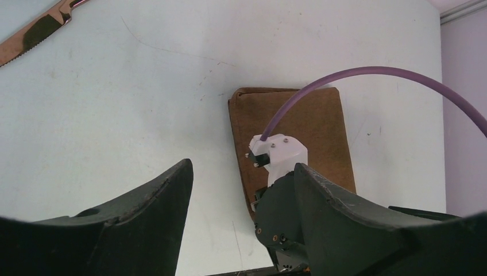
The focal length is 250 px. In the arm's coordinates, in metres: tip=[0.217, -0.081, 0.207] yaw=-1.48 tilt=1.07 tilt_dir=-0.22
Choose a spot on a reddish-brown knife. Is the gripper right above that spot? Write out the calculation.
Reddish-brown knife: at (54, 18)
Going straight down, the gripper lands at: (167, 167)
Offset right in the image ≈ -0.130 m
Offset up in the image ≈ 0.167 m
Image right, in the arm's axes = (cos(yaw), sin(yaw)) = (cos(-1.48), sin(-1.48)) = (0.091, -0.996)
Image up, in the arm's axes = (-sin(yaw), cos(yaw)) = (0.996, 0.091)
Move = offset right × image right + offset up × image up = -0.130 × (0.091, -0.996) + 0.167 × (0.996, 0.091) = (0.155, 0.145) m
New position = tip + move = (0.217, -0.081) + (0.155, 0.145) = (0.372, 0.064) m
Distance to move = √(0.155² + 0.145²) = 0.212 m
Lined up (within 0.02 m)? 0.212 ≥ 0.02, so no
